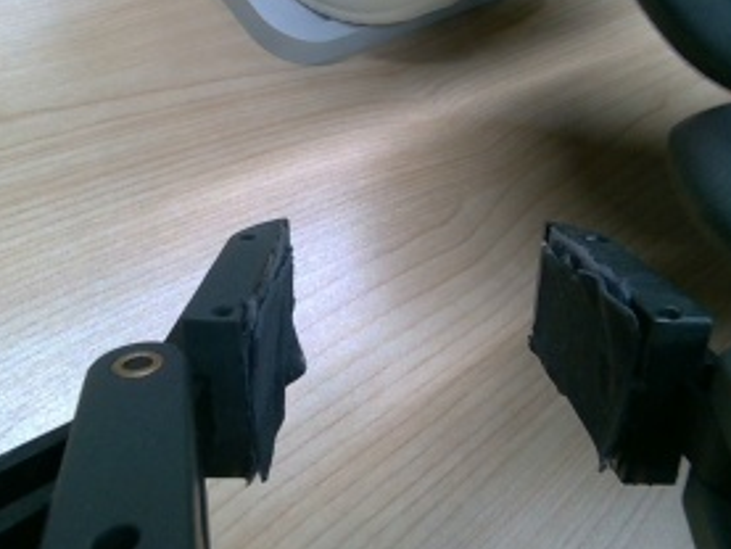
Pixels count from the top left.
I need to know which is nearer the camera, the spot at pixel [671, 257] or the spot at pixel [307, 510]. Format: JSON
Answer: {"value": "spot at pixel [307, 510]"}
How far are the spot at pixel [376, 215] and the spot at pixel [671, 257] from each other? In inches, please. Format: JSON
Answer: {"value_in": 5.4}
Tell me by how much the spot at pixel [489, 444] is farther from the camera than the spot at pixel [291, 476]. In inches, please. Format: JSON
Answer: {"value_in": 1.0}
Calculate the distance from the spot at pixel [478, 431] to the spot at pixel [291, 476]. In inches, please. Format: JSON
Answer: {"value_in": 2.4}
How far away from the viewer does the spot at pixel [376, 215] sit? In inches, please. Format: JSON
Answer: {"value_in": 8.0}
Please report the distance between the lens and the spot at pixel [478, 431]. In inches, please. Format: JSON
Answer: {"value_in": 7.2}
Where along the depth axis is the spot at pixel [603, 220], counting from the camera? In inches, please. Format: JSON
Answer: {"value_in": 9.6}
